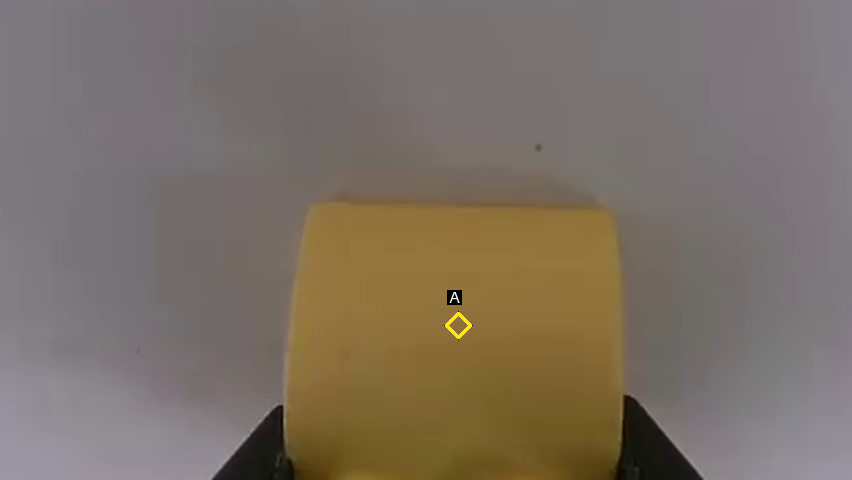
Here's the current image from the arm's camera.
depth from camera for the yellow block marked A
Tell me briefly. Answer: 3.1 inches, roughly.
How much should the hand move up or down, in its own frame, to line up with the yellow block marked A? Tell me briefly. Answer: Moving 0.9 inches up aligns it.
